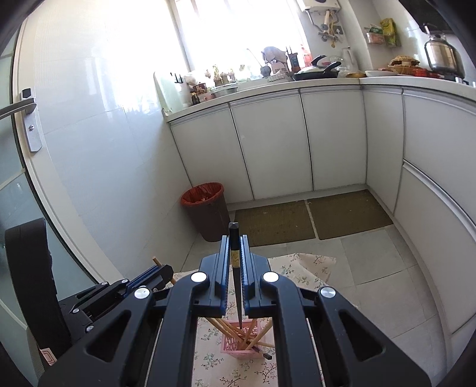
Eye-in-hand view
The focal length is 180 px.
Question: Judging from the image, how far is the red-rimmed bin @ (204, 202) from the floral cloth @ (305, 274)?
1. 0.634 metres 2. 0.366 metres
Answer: 1

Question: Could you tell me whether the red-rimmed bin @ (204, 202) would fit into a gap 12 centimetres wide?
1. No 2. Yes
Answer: 1

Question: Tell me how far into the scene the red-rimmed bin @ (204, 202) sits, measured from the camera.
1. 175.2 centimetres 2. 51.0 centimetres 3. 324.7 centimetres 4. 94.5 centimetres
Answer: 4

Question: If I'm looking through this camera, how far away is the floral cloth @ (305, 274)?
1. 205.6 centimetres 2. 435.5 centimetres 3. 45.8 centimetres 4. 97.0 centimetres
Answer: 3

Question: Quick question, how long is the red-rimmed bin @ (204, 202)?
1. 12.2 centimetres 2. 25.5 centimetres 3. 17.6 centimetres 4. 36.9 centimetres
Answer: 4

